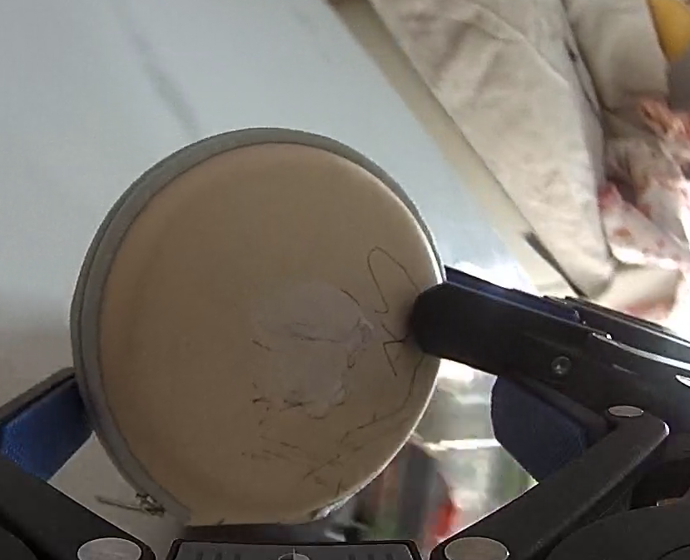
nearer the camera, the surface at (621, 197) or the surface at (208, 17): the surface at (208, 17)
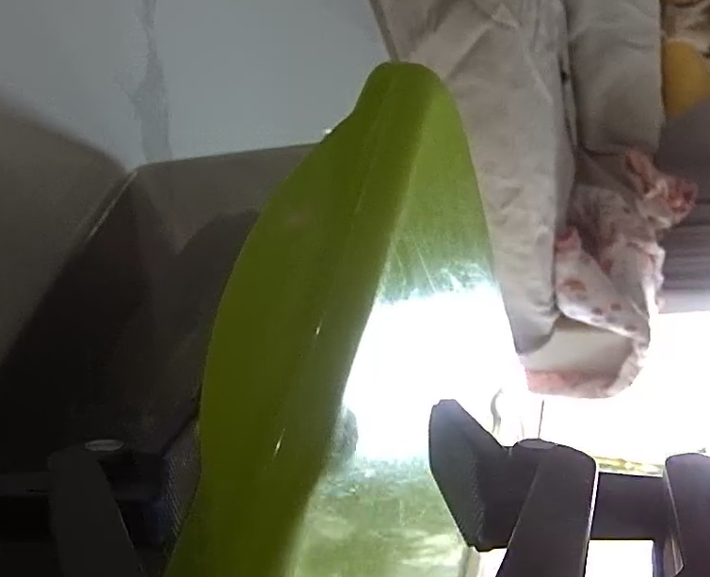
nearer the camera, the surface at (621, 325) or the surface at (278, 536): the surface at (278, 536)
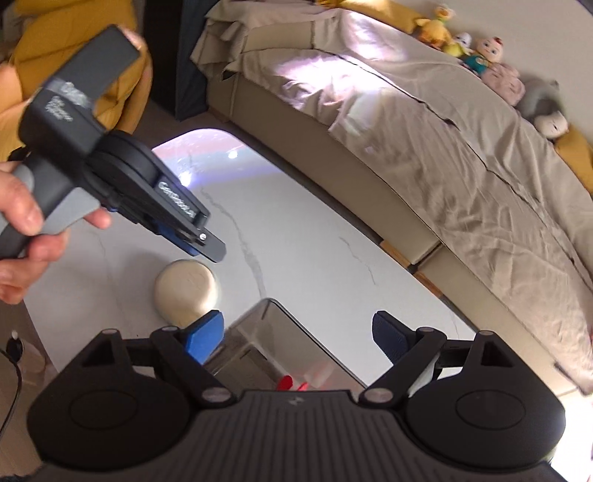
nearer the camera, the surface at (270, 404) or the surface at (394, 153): the surface at (270, 404)
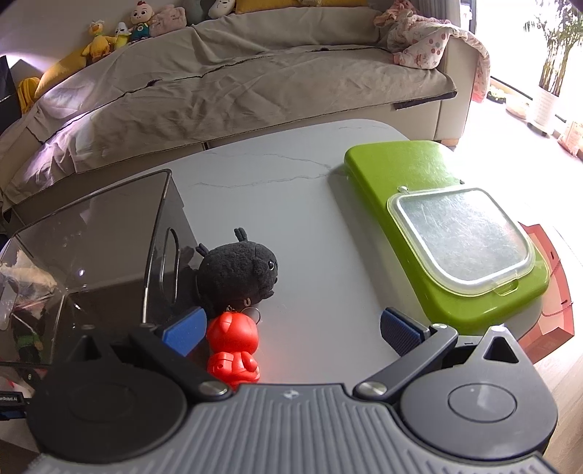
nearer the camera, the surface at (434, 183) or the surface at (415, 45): the surface at (434, 183)
